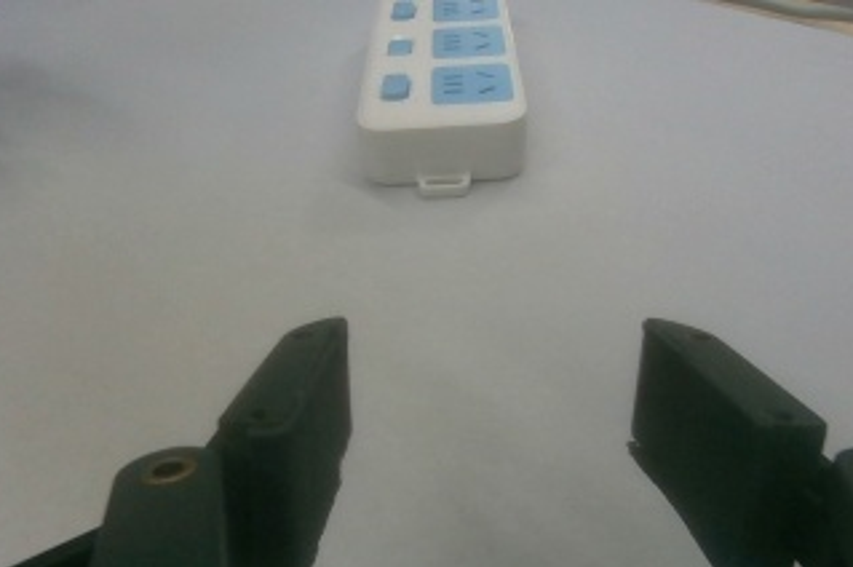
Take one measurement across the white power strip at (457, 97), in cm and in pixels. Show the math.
Actual size ~ 6.9 cm
Edges: (362, 97), (522, 97)
Apparent size = 522 - 362 = 160 px
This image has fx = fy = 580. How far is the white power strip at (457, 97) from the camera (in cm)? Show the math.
Distance = focal length * actual size / apparent size = 580 * 6.9 / 160 = 25.0 cm
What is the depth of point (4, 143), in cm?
29.2
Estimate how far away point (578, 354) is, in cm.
18.9
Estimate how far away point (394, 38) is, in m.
0.287
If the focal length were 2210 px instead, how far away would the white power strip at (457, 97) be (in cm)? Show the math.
Distance = focal length * actual size / apparent size = 2210 * 6.9 / 160 = 95.3 cm
